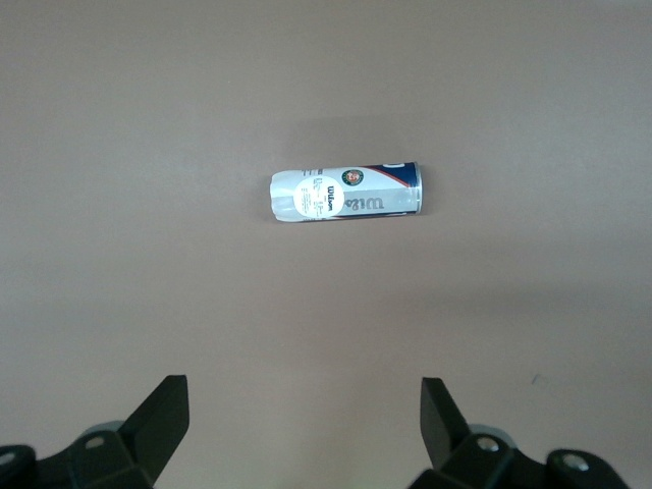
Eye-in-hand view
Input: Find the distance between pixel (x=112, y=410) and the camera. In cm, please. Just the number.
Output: 68.4
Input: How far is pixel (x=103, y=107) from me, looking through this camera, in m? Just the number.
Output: 0.622
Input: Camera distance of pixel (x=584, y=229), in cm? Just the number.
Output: 60.7
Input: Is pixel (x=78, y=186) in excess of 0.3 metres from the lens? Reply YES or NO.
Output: YES
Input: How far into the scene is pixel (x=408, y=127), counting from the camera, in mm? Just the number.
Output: 603
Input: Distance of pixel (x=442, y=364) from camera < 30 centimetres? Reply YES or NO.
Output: NO
